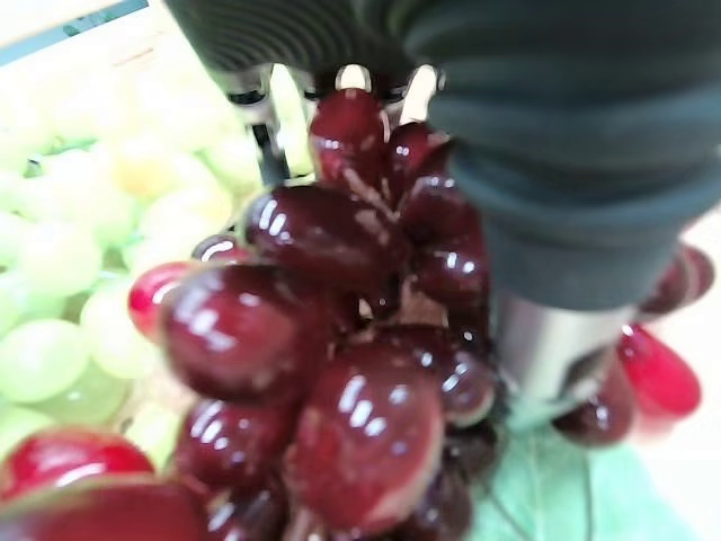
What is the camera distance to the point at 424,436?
0.07 meters

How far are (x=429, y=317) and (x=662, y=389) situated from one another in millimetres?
65

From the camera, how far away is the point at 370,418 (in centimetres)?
6.7

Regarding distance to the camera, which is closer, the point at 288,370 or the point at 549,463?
the point at 288,370

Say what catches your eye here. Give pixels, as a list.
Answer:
- red grapes [339, 339]

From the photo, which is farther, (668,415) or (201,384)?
(668,415)

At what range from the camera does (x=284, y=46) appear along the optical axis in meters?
0.08

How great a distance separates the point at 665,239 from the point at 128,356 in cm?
14.3

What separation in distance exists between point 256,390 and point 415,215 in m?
0.06

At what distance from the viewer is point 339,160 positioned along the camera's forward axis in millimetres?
112

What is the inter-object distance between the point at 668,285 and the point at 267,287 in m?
0.11

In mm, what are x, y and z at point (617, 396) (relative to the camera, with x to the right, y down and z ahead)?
(60, 25, 85)

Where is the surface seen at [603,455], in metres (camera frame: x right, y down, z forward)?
(0.069, 0.049, 0.104)

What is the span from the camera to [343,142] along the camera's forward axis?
11.1 cm

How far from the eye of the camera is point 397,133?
112 mm

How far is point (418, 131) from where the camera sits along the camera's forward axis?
0.11m

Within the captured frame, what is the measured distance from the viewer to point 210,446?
0.07 metres
